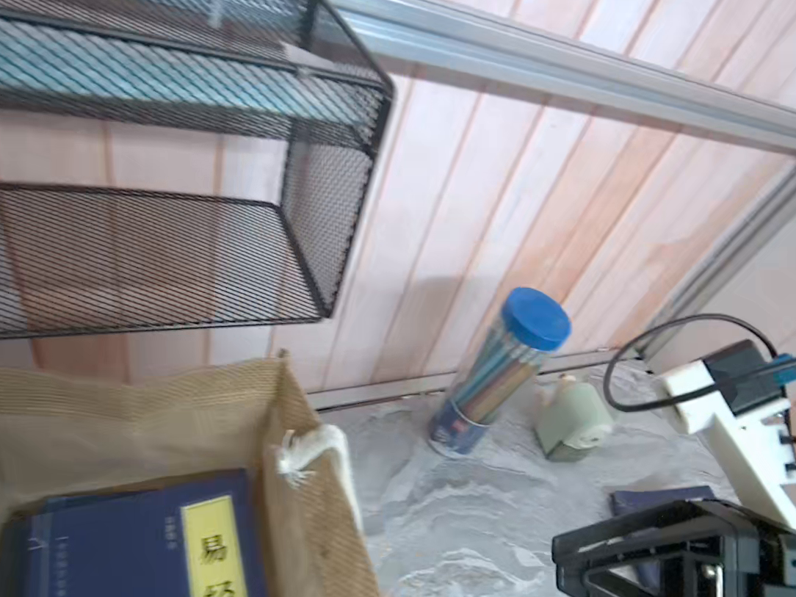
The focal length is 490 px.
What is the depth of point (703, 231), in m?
0.710
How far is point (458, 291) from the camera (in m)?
0.589
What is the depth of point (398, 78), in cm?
37.8
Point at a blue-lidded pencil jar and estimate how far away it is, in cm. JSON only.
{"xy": [528, 332], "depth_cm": 44.1}
